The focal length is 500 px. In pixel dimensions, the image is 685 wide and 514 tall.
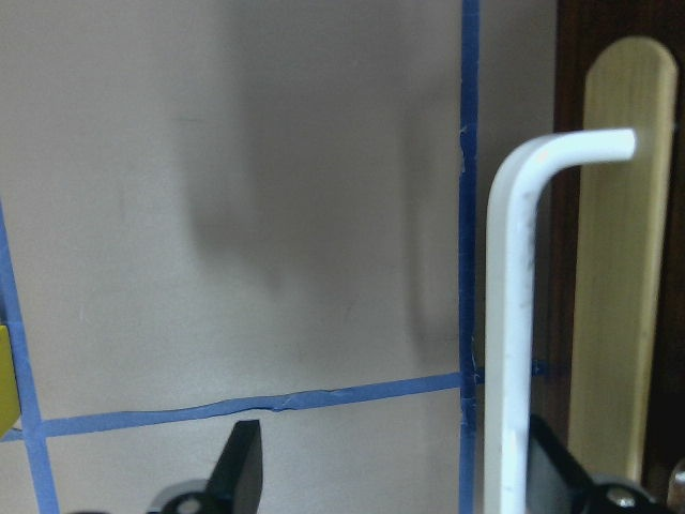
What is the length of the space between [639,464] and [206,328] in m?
0.204

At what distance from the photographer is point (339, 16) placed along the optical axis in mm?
247

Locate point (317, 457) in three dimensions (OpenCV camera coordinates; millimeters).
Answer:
(-17, 118, 295)

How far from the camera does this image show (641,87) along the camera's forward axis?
6.06 inches

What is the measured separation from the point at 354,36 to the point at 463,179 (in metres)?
0.095

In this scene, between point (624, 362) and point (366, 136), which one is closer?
point (624, 362)

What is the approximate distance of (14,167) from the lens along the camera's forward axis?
23.5 cm

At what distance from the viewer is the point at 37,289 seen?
0.815 ft

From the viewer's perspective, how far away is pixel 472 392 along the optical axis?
1.002 ft

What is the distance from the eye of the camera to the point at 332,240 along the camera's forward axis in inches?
10.63

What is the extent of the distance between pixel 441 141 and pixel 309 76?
3.07 inches

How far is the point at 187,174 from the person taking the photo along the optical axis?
9.84 inches

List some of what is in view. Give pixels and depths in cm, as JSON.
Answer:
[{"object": "white handle", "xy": [510, 322], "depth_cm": 15.3}]

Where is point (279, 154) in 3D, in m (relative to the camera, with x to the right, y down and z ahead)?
(-0.034, -0.054, 0.256)

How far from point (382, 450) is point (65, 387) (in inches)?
7.15

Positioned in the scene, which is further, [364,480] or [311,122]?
[364,480]

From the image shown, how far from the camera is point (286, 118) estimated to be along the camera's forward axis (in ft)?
0.830

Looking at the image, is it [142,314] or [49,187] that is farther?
[142,314]
